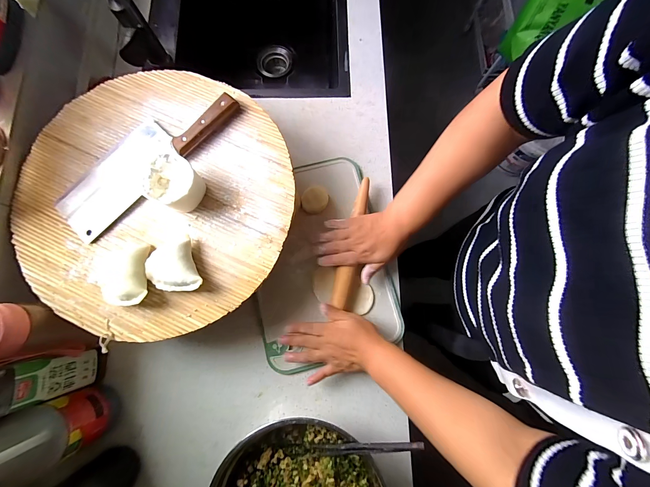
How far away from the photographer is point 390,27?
197.5cm

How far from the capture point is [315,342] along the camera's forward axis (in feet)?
1.53

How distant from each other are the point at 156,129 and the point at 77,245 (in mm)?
218

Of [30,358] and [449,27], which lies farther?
[449,27]

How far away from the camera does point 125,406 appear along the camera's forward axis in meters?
0.50

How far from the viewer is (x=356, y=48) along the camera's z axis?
2.178ft

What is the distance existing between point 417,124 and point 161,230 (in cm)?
205.3

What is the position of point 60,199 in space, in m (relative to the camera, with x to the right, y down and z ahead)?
(-0.416, -0.070, 0.437)

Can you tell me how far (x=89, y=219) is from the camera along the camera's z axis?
0.43m

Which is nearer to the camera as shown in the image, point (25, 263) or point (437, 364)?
point (25, 263)

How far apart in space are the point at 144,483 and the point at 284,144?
618 mm

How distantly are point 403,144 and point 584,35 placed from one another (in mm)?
1980

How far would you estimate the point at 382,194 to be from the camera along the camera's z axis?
22.50 inches

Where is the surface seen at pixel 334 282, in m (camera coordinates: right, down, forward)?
(0.016, 0.070, 0.501)

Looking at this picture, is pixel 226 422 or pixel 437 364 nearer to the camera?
pixel 226 422

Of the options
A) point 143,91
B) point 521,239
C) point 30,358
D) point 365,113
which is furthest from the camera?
point 365,113

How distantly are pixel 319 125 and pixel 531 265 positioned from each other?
51.1cm

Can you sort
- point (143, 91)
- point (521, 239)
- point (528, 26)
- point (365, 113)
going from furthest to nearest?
point (528, 26) > point (365, 113) > point (143, 91) > point (521, 239)

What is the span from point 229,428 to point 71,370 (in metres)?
0.27

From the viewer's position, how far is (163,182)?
40.4 centimetres

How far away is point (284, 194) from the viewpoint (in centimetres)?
43.4

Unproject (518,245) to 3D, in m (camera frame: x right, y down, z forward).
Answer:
(0.180, 0.002, 0.257)

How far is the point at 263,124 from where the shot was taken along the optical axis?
1.508ft
